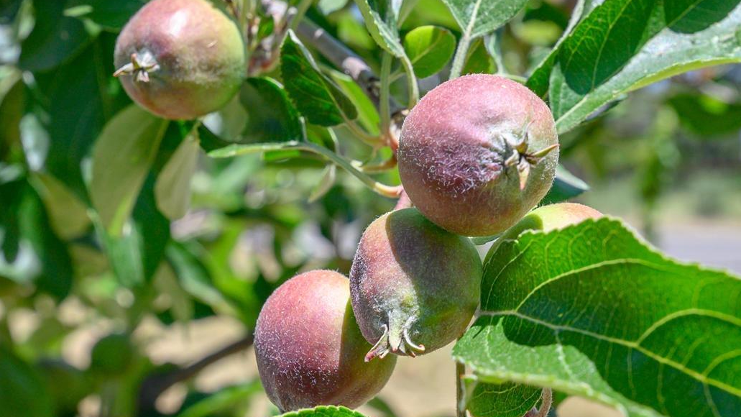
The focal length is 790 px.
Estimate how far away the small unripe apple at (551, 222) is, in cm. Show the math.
Edges: (487, 249), (602, 214)
Real size ≈ 2.6 cm
Size in pixels = √((602 − 487)² + (249 − 214)²) = 120 px
Distance from the camera = focal length × real size ÷ size in pixels = 790 × 2.6 ÷ 120 = 17.1 cm
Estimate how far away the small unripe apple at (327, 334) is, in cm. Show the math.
Edges: (255, 356), (396, 357)
Real size ≈ 3.0 cm
Size in pixels = √((396 − 255)² + (357 − 356)²) = 141 px
Distance from the camera = focal length × real size ÷ size in pixels = 790 × 3.0 ÷ 141 = 16.8 cm
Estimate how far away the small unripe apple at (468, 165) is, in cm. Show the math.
Edges: (480, 73), (480, 237)
Real size ≈ 3.2 cm
Size in pixels = 237 − 73 = 164 px
Distance from the camera = focal length × real size ÷ size in pixels = 790 × 3.2 ÷ 164 = 15.4 cm
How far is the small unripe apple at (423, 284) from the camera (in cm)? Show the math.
Edges: (411, 207), (411, 356)
Real size ≈ 2.9 cm
Size in pixels = 356 − 207 = 149 px
Distance from the camera = focal length × real size ÷ size in pixels = 790 × 2.9 ÷ 149 = 15.4 cm
